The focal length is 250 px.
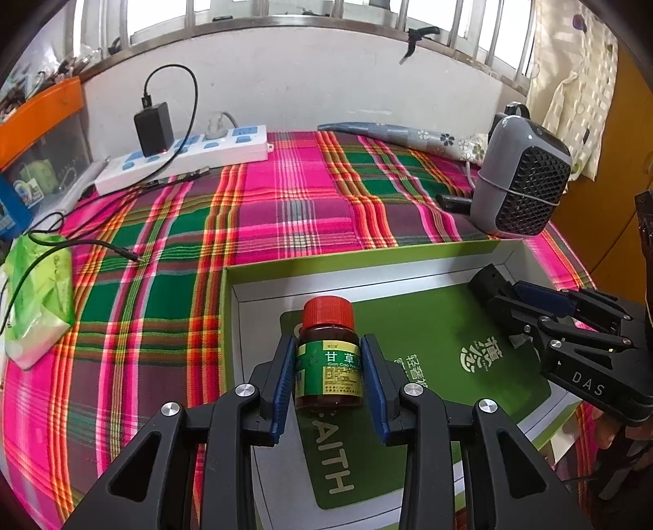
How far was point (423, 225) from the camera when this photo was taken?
22.1 cm

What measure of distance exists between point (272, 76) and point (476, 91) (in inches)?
19.73

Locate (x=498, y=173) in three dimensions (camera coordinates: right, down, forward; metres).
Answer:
(0.156, -0.094, 0.174)

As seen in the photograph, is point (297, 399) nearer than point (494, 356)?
Yes

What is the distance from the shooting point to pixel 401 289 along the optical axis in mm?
170

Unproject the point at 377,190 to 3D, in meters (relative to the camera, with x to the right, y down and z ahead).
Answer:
(0.056, -0.094, 0.256)

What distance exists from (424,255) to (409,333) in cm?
5.2

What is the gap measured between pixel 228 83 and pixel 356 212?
39.4cm

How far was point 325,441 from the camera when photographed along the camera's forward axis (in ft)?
0.354

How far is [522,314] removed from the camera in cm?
13.0

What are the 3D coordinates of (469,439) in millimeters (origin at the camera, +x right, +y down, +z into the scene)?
(47, 54, 60)

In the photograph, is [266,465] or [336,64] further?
[336,64]

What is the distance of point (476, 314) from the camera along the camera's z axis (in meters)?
0.162

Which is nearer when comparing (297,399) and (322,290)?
(297,399)

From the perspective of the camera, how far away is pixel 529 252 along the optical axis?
0.547 feet

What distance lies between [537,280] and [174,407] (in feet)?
0.840

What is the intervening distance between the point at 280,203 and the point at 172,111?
38.5cm

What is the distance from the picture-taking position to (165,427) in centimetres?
5.3

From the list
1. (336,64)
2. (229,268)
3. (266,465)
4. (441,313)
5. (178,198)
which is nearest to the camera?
(266,465)

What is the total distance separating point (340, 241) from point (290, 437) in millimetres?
145

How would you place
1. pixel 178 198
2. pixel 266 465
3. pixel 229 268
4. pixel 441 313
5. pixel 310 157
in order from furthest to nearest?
pixel 310 157, pixel 178 198, pixel 441 313, pixel 229 268, pixel 266 465

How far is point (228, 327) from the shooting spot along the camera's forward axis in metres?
0.118

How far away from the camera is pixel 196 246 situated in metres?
0.182
